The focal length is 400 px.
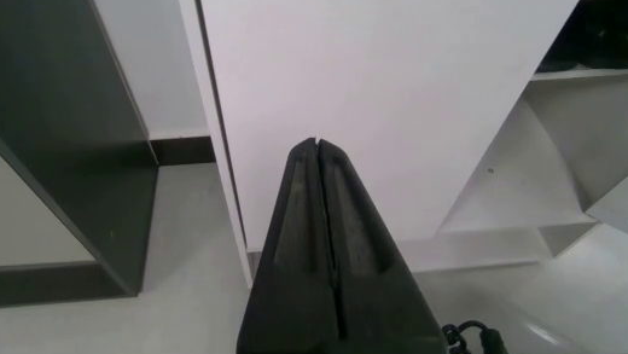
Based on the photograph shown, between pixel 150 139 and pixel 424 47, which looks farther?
pixel 150 139

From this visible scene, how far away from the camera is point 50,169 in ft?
1.214

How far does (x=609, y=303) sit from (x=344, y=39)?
2.090 feet

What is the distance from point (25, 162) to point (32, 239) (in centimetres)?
13.7

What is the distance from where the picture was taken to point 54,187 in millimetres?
375

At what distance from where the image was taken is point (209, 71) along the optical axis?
0.280 m

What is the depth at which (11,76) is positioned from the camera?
1.041ft

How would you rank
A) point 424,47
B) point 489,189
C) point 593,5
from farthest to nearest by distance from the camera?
point 489,189 > point 593,5 > point 424,47

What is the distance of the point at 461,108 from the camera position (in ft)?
1.112

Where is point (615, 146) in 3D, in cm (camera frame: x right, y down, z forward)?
(37.2, -3.8, 51.2)

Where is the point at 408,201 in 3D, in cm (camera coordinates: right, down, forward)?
(10.5, 2.7, 45.1)

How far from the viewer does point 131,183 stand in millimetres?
580

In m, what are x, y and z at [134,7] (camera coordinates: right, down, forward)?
(-0.233, -0.220, 0.490)

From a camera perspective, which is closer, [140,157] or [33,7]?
[33,7]

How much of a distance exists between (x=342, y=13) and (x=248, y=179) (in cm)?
19.0

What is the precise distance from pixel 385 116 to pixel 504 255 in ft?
1.403

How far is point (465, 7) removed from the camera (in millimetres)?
261

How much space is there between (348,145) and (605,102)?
384 millimetres

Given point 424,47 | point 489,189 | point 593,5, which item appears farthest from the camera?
point 489,189

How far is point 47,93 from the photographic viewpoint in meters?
0.372

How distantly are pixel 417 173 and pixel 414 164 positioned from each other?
0.016m

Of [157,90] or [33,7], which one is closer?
[33,7]

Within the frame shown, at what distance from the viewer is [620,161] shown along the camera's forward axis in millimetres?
507
